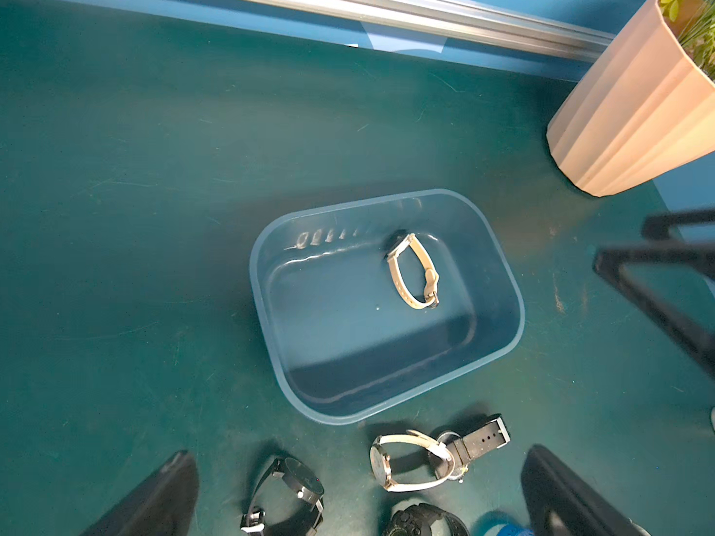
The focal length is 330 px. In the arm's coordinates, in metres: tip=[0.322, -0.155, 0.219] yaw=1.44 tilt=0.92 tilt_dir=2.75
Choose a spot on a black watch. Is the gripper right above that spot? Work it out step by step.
Black watch: at (286, 468)
Where the gripper would land: (283, 424)
Gap right in the image ≈ 0.002 m
Gap up in the image ≈ -0.027 m
Image right, in the arm's axes = (cos(yaw), sin(yaw)) = (cos(1.44), sin(1.44)) = (0.130, 0.991)
Image up, in the arm's axes = (-sin(yaw), cos(yaw)) = (-0.991, 0.130)
Move = gap right · image right + gap up · image up = 0.002 · (0.130, 0.991) + (-0.027) · (-0.991, 0.130) = (0.027, -0.002) m
Goal = tip + move = (0.322, -0.155) + (0.027, -0.002) = (0.349, -0.157) m
Length of the move = √(0.027² + (-0.002)²) = 0.027 m
Lined up (within 0.02 m)? 0.027 ≥ 0.02, so no
